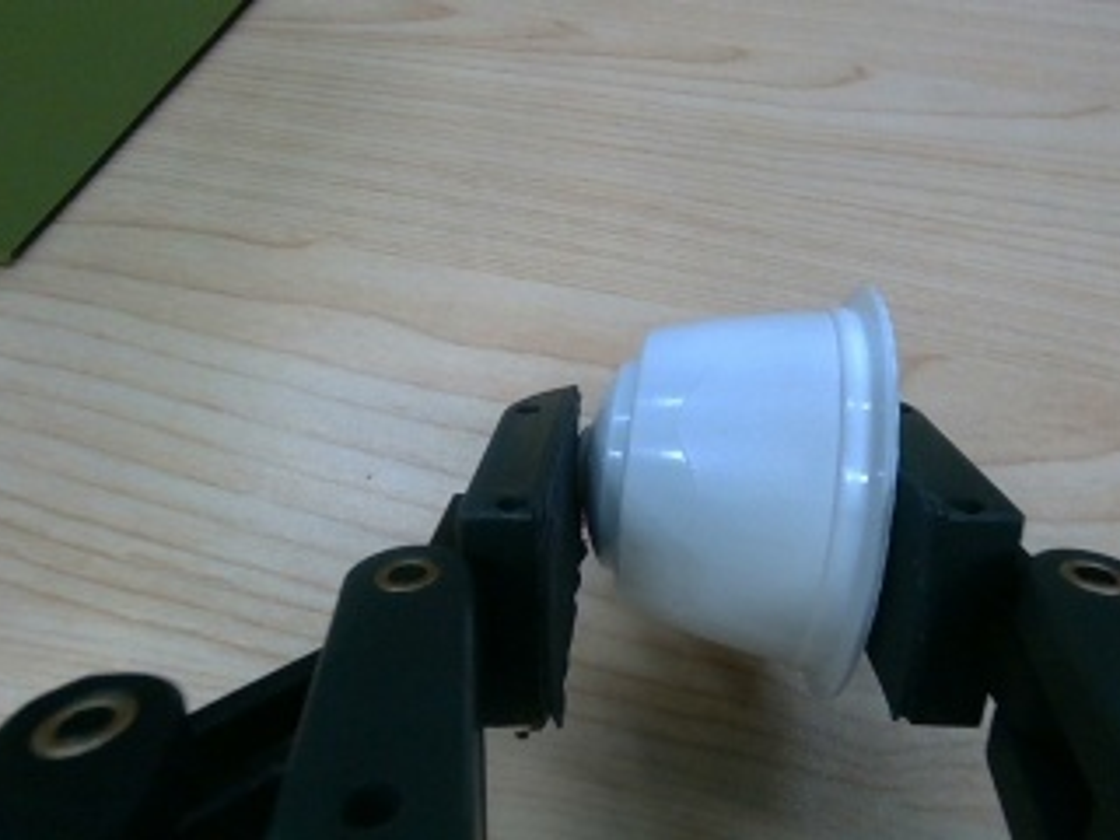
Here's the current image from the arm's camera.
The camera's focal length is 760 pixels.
Teleop here, how wide is the white pod @ column 740, row 446 so I can set the jaws? [inches]
approximately 1.3 inches
i need the depth for the white pod @ column 740, row 446
[inches]
approximately 3.2 inches
